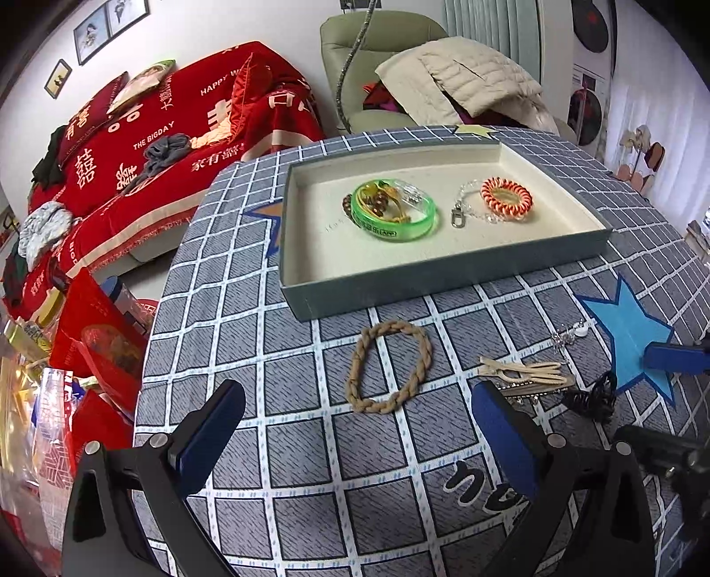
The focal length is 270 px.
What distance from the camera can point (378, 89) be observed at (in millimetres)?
821

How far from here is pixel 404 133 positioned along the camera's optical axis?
416 millimetres

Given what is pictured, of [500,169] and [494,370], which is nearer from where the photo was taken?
[494,370]

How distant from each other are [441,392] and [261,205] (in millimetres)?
282

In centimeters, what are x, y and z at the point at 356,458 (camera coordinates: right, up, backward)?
(-0.1, -8.0, -12.5)

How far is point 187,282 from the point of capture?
0.23 metres

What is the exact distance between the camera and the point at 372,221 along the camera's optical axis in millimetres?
207

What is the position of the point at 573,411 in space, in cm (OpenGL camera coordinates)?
(12.9, -6.5, -11.7)

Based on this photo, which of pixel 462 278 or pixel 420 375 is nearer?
pixel 420 375

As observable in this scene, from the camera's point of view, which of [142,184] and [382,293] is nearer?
[382,293]

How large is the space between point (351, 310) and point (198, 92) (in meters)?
1.65

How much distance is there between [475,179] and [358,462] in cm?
31.1

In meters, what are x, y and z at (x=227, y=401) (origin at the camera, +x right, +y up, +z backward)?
(-0.050, -0.037, -0.091)

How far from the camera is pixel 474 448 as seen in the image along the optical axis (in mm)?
119

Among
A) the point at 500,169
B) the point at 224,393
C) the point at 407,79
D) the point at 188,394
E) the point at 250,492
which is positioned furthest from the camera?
the point at 407,79

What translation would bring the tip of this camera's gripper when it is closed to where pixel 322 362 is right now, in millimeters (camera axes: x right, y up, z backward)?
(-21, -1, -34)

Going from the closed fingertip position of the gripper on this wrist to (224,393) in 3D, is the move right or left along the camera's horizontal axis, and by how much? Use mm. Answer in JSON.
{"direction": "left", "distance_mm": 51}

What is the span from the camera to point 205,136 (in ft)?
3.40

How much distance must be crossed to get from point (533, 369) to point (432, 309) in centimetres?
7.7

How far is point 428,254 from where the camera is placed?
0.21m

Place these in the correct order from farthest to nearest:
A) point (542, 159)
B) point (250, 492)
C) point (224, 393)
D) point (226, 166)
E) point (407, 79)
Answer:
point (226, 166) → point (407, 79) → point (542, 159) → point (250, 492) → point (224, 393)

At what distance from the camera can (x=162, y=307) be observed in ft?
0.69

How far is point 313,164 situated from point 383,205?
0.14 m

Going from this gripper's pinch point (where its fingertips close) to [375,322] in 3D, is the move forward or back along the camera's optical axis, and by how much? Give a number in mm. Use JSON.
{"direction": "forward", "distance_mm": 46}

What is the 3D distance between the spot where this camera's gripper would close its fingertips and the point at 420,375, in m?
0.04

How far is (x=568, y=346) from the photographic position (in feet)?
0.47

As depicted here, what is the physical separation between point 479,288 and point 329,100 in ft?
5.42
